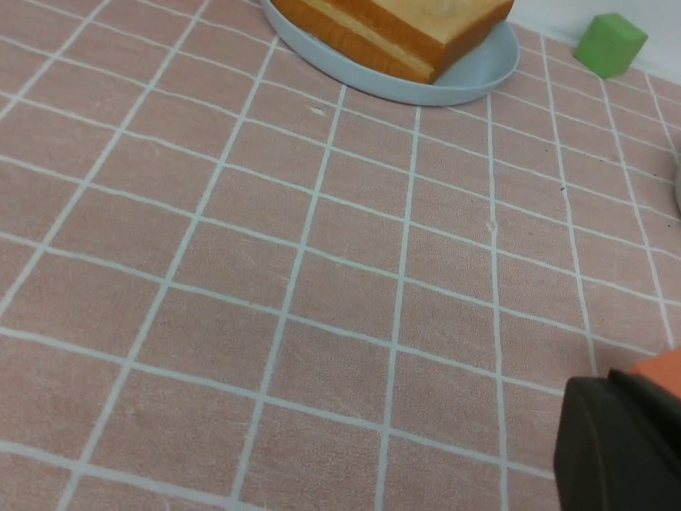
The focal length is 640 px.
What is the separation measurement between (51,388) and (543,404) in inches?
7.86

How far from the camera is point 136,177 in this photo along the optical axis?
1.005 feet

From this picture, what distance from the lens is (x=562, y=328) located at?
322mm

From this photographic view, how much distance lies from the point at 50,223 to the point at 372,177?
0.558 ft

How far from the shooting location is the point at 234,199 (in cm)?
31.6

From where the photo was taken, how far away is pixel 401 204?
35.5cm

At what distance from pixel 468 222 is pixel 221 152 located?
14.1 cm

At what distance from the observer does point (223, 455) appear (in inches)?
8.76

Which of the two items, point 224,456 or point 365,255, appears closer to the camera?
point 224,456

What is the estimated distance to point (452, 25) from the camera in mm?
409

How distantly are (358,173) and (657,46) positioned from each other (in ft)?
1.104

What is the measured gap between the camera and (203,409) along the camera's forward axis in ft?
0.762

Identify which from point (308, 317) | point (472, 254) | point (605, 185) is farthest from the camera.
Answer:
point (605, 185)

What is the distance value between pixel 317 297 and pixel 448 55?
8.36 inches

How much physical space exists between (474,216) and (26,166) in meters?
0.231

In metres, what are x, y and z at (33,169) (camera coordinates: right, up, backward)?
(-0.136, 0.038, -0.290)

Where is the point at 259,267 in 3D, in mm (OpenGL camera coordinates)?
(-37, -5, -290)

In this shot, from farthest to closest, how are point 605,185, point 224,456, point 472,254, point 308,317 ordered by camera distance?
point 605,185, point 472,254, point 308,317, point 224,456

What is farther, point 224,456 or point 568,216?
point 568,216

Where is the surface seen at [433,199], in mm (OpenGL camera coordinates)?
(53, 32, -367)

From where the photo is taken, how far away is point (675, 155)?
19.47 inches

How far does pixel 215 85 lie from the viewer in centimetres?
38.0
